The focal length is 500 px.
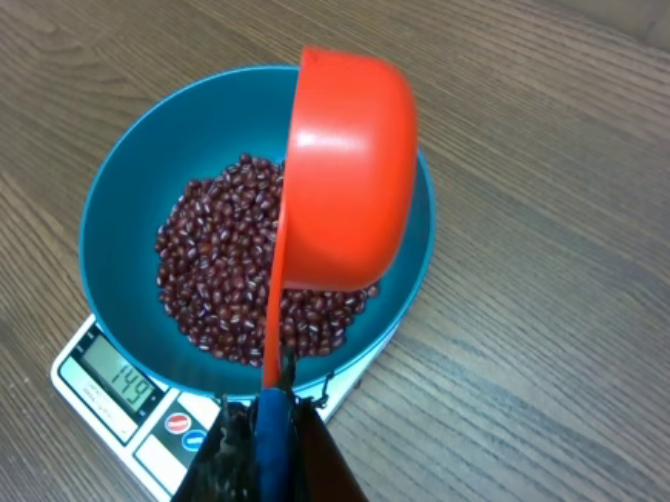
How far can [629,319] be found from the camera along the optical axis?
0.305 meters

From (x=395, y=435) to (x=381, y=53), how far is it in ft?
0.901

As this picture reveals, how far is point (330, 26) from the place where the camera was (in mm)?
400

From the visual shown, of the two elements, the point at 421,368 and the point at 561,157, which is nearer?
the point at 421,368

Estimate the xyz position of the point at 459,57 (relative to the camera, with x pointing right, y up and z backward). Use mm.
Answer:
(92, 144, -381)

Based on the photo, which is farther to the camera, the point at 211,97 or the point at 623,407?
the point at 623,407

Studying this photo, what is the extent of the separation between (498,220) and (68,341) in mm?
293

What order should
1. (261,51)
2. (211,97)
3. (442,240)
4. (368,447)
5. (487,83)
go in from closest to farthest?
(211,97), (368,447), (442,240), (487,83), (261,51)

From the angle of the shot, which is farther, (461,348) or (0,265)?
(0,265)

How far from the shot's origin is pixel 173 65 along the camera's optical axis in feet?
1.301

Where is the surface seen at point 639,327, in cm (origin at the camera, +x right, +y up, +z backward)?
(17.3, -4.4, -30.3)

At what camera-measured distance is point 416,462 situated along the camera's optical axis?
28.2cm

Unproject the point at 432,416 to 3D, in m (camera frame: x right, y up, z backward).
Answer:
(0.054, -0.094, -0.291)

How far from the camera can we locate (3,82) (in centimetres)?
40.2

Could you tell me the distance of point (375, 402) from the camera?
29.5 cm

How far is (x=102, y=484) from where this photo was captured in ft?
0.933

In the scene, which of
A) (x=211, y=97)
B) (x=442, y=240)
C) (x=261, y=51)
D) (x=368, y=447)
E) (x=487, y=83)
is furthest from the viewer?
(x=261, y=51)

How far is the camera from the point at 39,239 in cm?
34.5

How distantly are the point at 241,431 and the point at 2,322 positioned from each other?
33.0 centimetres

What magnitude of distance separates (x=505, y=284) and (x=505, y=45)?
18.6 cm

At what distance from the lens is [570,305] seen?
31.0 centimetres

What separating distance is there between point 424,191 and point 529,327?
12.8 cm

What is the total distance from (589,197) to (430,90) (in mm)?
130
